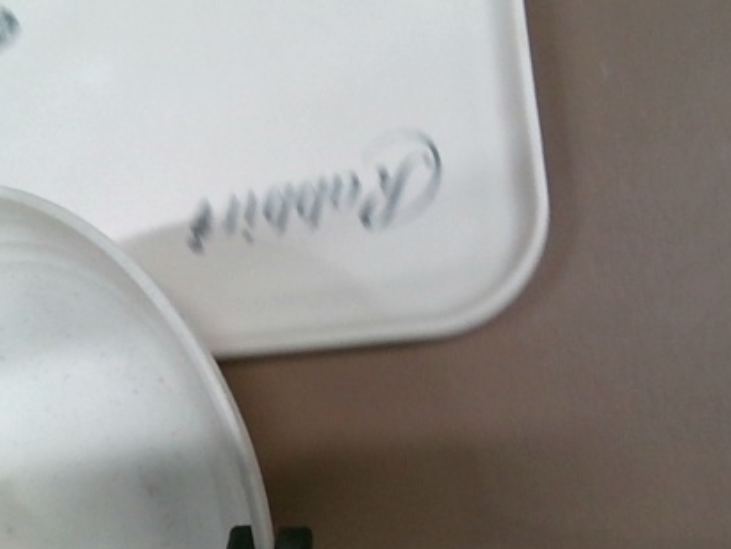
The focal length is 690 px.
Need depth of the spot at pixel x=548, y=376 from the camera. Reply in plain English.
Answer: 191 mm.
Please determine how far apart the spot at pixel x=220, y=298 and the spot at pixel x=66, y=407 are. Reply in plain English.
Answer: About 60 mm.
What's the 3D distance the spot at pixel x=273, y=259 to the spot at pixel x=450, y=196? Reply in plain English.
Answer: Looks like 56 mm.
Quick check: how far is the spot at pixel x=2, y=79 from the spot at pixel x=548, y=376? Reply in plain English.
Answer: approx 224 mm
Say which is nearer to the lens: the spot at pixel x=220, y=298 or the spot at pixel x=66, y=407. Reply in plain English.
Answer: The nearer one is the spot at pixel x=66, y=407.
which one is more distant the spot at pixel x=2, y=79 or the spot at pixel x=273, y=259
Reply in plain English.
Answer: It's the spot at pixel x=2, y=79.
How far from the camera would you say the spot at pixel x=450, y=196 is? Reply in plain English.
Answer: 201 mm or so.
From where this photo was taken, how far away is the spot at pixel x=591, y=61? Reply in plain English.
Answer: The camera is 201 mm from the spot at pixel x=591, y=61.
